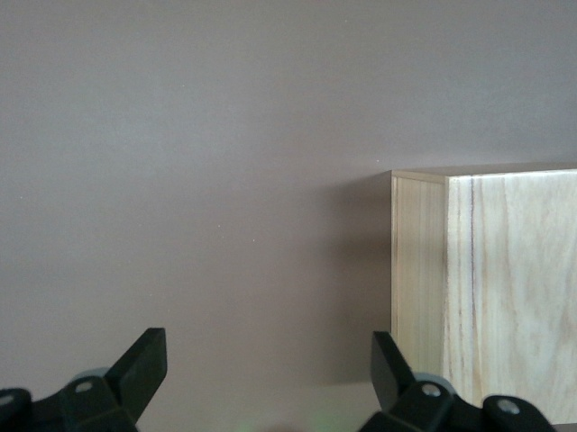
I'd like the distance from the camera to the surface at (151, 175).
0.600 metres

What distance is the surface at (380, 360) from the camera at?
0.135 metres

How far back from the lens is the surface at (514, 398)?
0.131 metres

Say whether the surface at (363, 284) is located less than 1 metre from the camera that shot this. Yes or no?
Yes

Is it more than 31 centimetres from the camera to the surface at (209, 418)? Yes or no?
Yes

